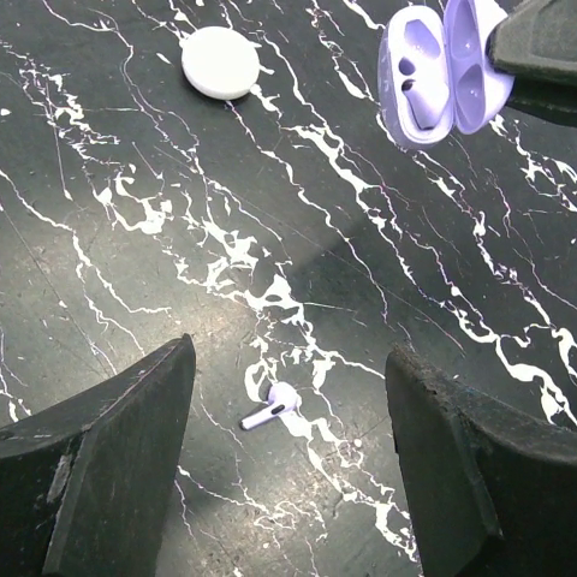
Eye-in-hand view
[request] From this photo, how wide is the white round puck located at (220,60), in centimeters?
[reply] 4.9 cm
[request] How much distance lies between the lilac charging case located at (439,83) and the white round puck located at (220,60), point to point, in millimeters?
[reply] 178 mm
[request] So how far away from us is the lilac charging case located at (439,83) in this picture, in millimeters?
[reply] 166 mm
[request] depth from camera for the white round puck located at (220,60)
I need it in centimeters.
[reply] 29.6 cm
